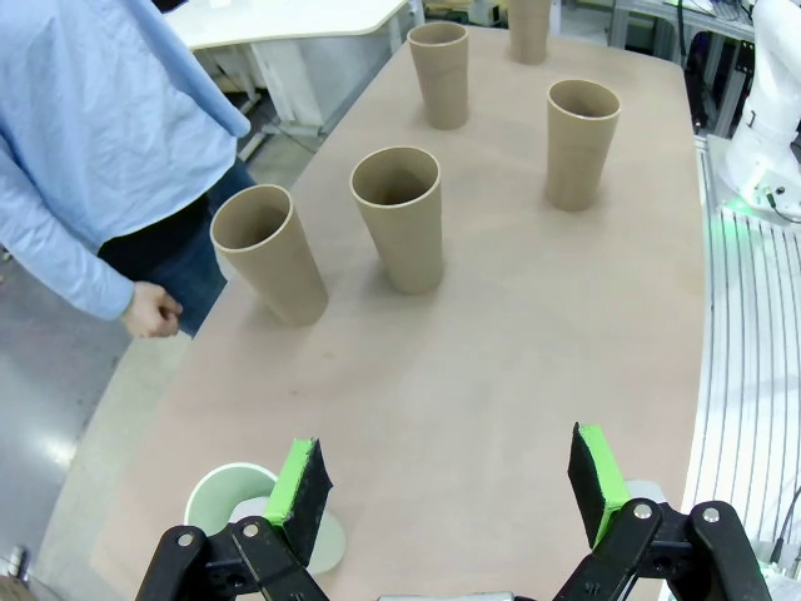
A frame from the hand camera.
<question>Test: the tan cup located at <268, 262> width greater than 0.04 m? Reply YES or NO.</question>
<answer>YES</answer>
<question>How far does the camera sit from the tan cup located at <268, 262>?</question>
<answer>0.424 m</answer>
